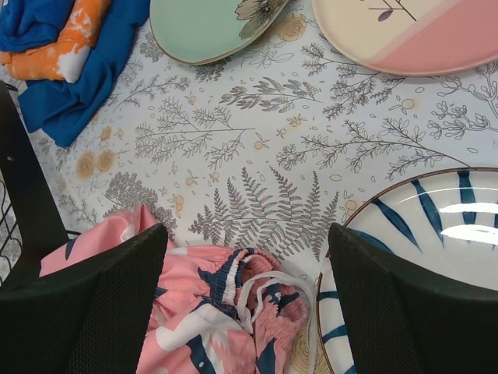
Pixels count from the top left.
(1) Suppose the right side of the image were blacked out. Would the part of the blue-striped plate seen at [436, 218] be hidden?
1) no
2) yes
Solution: 2
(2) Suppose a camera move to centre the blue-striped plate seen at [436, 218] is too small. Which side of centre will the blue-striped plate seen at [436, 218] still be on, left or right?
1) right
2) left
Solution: 1
